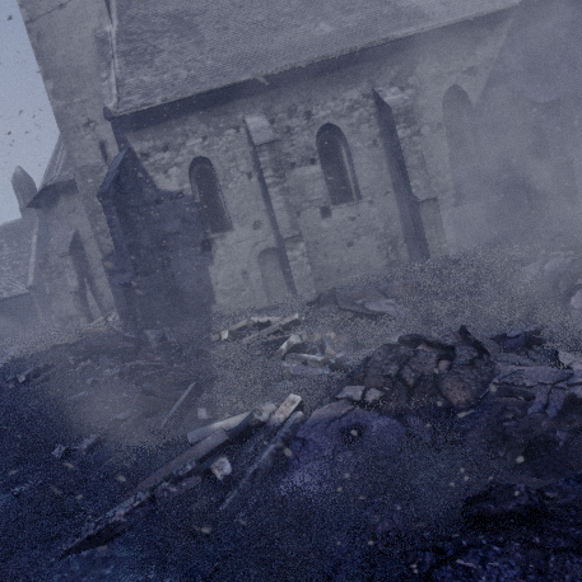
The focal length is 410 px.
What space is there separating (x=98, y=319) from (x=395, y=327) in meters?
14.8

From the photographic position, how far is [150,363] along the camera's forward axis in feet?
28.1

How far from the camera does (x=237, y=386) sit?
253 inches

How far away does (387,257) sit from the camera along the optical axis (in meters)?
14.5

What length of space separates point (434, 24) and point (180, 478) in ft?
48.8

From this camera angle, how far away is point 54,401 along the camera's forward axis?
803 cm

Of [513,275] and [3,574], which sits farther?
[513,275]

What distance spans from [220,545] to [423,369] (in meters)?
2.72

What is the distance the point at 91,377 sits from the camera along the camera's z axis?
866 cm

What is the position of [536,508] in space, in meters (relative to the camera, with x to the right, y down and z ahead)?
(1.47, 1.32, 2.61)

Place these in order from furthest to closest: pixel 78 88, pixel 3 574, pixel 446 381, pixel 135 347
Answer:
pixel 78 88 > pixel 135 347 > pixel 446 381 > pixel 3 574

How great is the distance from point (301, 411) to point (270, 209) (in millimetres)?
9687

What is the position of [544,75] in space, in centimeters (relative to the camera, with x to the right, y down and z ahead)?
(840, -721, 1496)

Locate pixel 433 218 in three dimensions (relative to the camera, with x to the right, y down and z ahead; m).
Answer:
(4.29, -2.21, 13.14)

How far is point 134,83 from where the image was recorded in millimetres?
13163

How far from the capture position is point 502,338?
17.8 feet

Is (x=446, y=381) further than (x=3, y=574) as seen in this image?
Yes

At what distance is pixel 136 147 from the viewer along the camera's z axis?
1287cm

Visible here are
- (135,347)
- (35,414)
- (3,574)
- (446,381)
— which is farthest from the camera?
(135,347)

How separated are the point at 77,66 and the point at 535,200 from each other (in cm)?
1683

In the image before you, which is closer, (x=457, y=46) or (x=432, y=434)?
(x=432, y=434)

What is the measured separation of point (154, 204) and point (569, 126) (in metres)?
14.6

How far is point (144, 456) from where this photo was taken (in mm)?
4598
